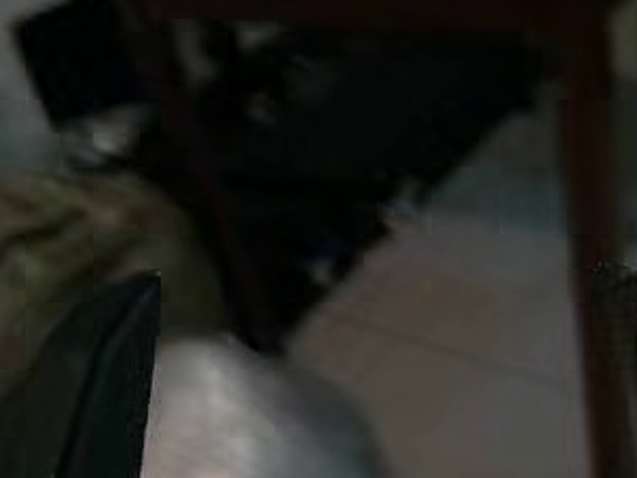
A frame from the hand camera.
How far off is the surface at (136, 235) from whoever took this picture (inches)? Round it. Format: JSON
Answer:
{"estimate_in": 43}
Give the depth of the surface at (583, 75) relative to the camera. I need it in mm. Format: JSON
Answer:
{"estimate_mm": 728}
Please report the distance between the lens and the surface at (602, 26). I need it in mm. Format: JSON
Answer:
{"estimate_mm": 723}
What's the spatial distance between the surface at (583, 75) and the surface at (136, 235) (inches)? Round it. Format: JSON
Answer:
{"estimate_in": 23}
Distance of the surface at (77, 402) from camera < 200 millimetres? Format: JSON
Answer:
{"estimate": true}
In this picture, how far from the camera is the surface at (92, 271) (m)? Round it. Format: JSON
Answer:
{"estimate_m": 1.03}
